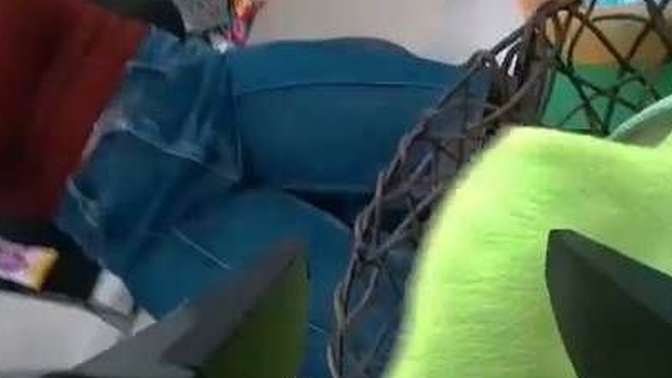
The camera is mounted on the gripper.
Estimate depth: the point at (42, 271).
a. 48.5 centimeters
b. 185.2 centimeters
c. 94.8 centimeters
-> b
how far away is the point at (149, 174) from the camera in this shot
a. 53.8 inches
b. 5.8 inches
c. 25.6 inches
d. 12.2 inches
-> c
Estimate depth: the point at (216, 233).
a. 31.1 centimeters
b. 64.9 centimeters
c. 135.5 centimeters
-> b
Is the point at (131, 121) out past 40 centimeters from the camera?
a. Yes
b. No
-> a
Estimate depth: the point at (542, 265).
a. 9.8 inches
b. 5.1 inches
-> b
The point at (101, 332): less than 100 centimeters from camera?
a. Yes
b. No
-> b
